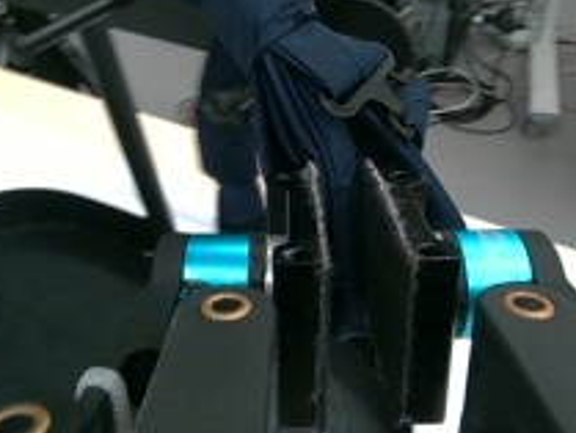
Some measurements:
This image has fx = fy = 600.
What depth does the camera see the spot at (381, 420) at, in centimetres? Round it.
26 cm
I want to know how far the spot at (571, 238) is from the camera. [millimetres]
1260 mm
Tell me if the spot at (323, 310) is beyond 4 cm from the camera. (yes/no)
yes
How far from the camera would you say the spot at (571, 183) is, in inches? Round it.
55 in
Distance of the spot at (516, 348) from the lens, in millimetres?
63 mm
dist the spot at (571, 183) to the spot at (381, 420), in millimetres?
1295 mm
